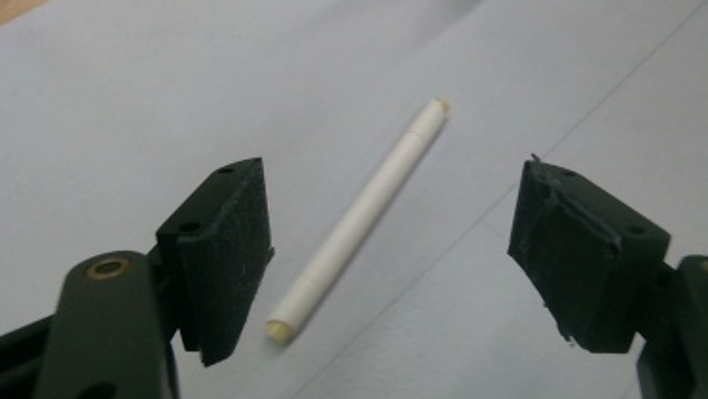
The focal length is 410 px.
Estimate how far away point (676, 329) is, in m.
0.068
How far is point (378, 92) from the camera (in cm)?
23.2
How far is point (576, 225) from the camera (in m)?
0.084
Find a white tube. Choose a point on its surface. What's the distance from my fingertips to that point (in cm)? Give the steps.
Where the fingertips would meet: pixel (382, 210), depth ≈ 10.8 cm
White tube: pixel (312, 284), depth ≈ 17.9 cm
Ahead = object depth - fingertip depth = 17.9 - 10.8 = 7.1 cm
Right of the fingertips ≈ -2.7 cm
Down from the fingertips ≈ 2.9 cm
Total distance = sqrt(ahead^2 + right^2 + down^2) = sqrt(7.1^2 + (-2.7)^2 + 2.9^2) = 8.1 cm
